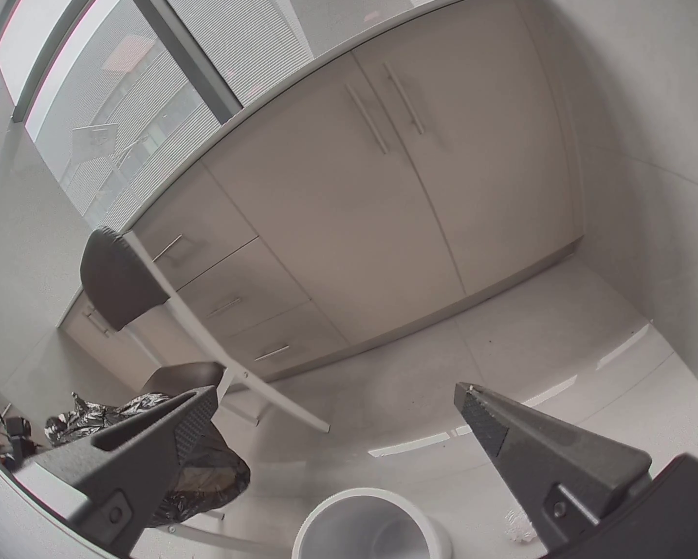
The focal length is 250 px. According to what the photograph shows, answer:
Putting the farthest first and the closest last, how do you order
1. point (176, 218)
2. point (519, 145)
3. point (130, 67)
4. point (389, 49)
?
point (130, 67) > point (176, 218) > point (519, 145) > point (389, 49)

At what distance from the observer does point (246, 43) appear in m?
0.65

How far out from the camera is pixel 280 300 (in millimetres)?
677

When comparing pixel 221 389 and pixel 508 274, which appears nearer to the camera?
pixel 221 389

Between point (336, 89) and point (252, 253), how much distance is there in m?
0.41

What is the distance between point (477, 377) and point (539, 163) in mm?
552

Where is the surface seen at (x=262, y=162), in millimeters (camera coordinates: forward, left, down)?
(464, 176, -239)

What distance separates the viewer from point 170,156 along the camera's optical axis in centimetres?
83.3

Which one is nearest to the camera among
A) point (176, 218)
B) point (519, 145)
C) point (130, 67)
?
point (519, 145)

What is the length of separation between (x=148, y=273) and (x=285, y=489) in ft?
2.30

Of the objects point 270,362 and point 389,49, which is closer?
point 389,49

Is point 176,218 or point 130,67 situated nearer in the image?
point 176,218

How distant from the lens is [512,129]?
0.43 m

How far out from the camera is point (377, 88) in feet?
1.30

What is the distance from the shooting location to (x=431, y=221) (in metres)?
0.56

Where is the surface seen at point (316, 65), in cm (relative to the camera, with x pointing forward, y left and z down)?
(35.9, 5.2, -38.3)

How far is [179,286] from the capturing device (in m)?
0.64

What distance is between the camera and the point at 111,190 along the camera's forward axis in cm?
89.4

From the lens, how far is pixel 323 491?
56.8 centimetres

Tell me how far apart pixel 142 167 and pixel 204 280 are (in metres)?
0.76

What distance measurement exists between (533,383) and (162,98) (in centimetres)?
153.9

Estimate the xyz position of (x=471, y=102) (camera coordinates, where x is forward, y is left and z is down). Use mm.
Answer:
(407, -251, -345)

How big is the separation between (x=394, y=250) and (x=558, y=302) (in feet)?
1.72
